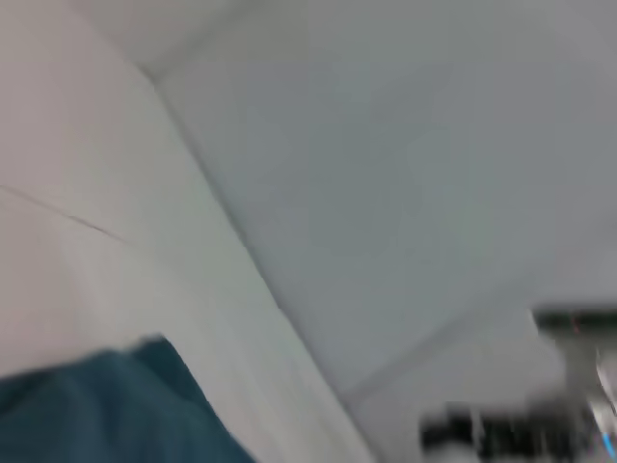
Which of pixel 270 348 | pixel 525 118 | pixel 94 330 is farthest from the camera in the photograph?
pixel 525 118

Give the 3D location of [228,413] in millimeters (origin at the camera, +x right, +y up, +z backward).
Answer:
(-65, -159, -526)

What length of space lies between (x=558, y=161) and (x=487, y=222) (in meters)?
0.129

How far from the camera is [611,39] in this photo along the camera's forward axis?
845 millimetres

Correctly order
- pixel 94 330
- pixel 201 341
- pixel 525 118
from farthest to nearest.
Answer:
1. pixel 525 118
2. pixel 201 341
3. pixel 94 330

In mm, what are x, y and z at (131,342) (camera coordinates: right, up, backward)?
(-133, -84, -462)

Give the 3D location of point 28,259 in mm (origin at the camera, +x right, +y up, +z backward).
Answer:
(-192, -17, -417)

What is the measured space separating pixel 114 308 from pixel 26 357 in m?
0.127

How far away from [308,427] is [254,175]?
1.572 feet

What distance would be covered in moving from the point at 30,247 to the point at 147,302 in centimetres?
12.8

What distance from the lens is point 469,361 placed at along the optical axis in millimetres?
838

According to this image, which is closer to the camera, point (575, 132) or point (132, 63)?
point (575, 132)

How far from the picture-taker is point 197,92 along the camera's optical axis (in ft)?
3.610

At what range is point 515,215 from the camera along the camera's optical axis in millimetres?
850

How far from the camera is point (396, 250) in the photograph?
0.901 meters

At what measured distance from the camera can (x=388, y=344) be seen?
0.880 m

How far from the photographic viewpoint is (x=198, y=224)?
0.836 meters

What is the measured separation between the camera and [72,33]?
891mm

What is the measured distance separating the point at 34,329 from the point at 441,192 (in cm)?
65.6

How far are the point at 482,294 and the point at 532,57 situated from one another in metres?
0.360

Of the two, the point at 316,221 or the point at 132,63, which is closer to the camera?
the point at 316,221

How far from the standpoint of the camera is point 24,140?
53.1cm

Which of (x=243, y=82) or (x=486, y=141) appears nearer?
(x=486, y=141)
